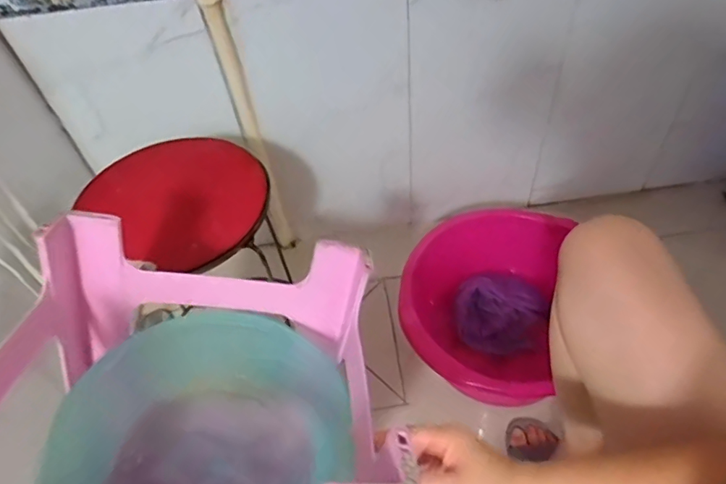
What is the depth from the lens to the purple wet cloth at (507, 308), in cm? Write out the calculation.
Edges: (454, 313), (548, 313)
Real span parallel to the image plane ≈ 20.7 cm
Apparent span = 548 − 454 = 94 px
Focal length ≈ 510 px
Distance from the camera = focal length × real span / apparent span = 510 × 20.7 / 94 = 112.3 cm
